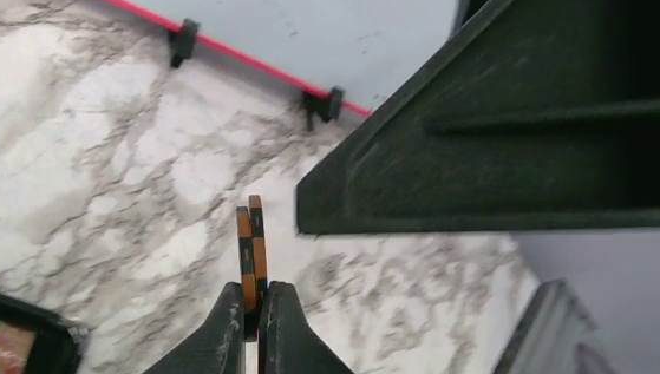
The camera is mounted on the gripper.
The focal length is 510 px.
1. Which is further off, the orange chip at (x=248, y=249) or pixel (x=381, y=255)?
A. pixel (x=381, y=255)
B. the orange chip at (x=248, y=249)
A.
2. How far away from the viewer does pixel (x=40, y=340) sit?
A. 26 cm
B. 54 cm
A.
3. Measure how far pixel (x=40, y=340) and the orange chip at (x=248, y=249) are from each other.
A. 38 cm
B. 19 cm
B.
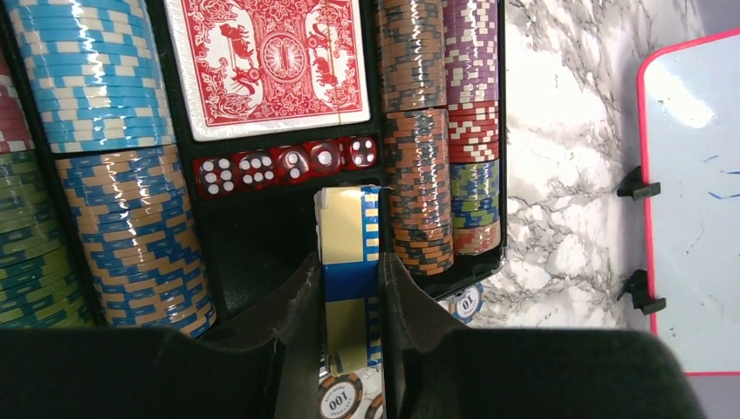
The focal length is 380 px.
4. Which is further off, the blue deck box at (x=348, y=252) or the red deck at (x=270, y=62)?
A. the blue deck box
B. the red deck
B.
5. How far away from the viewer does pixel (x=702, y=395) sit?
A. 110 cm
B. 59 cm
B.
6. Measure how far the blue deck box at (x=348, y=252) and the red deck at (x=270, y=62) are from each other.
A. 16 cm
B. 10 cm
B.
